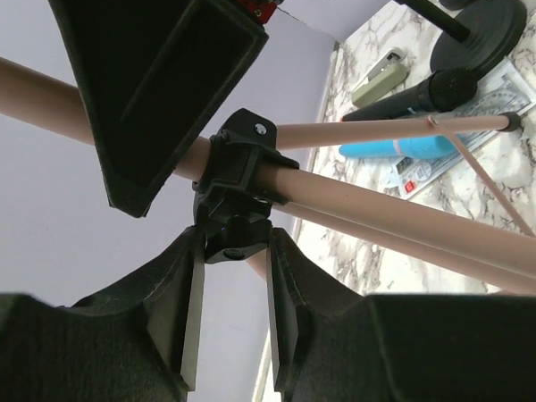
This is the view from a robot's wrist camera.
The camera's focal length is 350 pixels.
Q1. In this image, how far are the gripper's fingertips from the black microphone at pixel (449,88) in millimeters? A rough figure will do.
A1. 355 mm

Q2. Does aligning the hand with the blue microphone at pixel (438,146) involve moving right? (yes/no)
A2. Yes

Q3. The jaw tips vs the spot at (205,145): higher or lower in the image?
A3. Lower

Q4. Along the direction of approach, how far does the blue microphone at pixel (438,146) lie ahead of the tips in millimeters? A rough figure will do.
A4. 196 mm

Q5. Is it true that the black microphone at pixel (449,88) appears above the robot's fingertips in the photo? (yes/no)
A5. Yes

